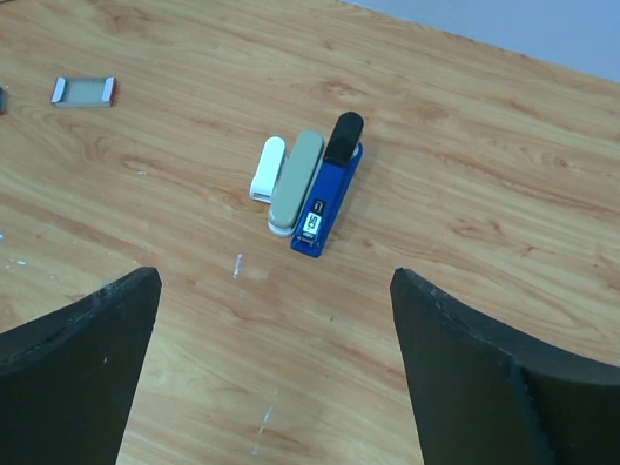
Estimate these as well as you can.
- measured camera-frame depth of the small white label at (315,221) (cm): 44.5
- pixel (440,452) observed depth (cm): 10.6
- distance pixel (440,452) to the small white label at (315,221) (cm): 34.5
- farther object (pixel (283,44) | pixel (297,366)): pixel (283,44)
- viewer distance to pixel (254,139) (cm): 52.8
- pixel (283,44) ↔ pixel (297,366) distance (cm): 40.7
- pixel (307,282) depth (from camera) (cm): 46.0
